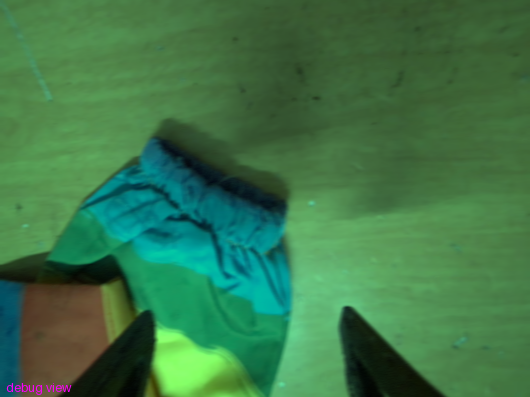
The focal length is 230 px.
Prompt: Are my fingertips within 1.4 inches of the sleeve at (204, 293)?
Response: no

